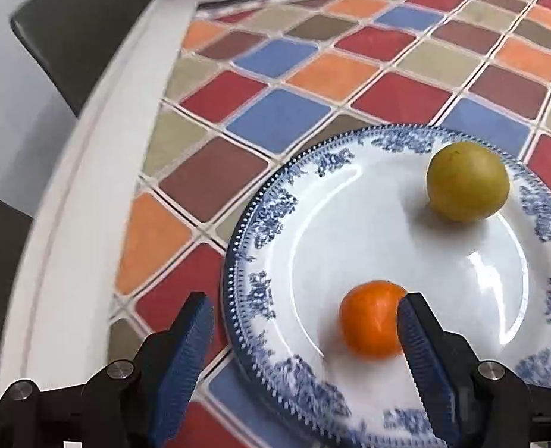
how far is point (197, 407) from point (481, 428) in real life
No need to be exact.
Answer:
approx. 163 mm
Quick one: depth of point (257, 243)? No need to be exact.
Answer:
approx. 222 mm
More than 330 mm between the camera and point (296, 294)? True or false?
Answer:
false
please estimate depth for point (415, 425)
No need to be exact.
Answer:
approx. 146 mm
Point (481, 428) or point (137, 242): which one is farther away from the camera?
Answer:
point (137, 242)
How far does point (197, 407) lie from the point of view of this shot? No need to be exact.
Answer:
approx. 184 mm
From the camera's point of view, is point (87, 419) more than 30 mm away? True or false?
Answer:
true
